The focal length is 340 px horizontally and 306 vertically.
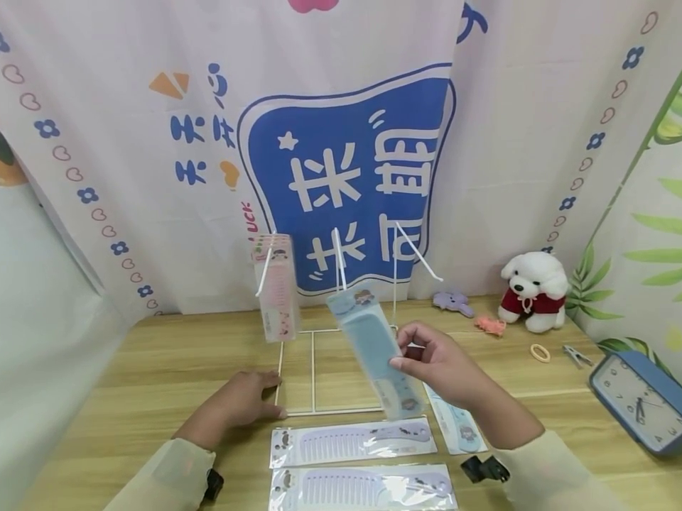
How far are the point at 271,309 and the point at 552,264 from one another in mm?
548

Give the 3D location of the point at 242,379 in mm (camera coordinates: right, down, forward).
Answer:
(-163, 227, 558)

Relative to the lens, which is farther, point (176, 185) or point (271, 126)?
point (176, 185)

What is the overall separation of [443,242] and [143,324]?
0.72 m

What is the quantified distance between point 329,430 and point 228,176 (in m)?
0.52

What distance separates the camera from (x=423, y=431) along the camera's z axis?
0.56m

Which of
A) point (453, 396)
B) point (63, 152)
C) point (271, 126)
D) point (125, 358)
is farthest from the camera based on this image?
point (125, 358)

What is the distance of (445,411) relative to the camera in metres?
0.59

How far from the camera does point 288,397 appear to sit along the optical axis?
2.020 ft

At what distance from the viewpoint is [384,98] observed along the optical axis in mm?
534

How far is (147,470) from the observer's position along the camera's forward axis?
0.40 meters

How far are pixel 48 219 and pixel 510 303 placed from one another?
3.098 feet

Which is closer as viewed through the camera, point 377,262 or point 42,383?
point 42,383

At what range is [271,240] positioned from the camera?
1.877 ft

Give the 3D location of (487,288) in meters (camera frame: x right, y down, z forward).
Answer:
(0.356, 0.090, 0.846)

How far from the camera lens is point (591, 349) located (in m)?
0.70

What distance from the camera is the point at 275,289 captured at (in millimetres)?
615

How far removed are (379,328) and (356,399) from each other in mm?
238

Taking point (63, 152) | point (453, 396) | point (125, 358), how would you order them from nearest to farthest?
point (453, 396), point (63, 152), point (125, 358)

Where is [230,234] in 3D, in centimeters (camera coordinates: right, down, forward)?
(-22.1, -4.7, 67.4)

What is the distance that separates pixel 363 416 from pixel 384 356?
0.636ft

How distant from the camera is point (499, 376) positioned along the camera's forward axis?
2.169 feet

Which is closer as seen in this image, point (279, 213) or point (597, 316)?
point (279, 213)
